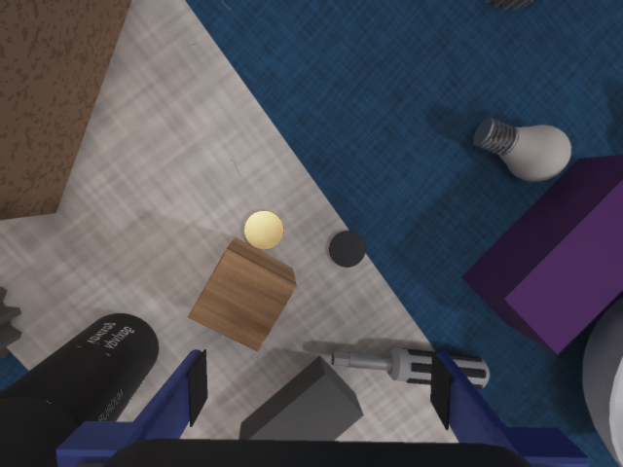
nearer item, the block at (306, 408) vs the bottle at (75, 388): The bottle.
lens-to-screwdriver at (414, 365) distance: 20.9 centimeters.
camera-to-point (504, 185) distance: 22.2 centimeters.
the cube at (244, 295) range from camera: 17.3 centimeters.
the bulb at (526, 148) depth from viewpoint: 19.3 centimeters.
3D dist the coin at (347, 249) to the screwdriver at (414, 365): 8.0 centimeters.
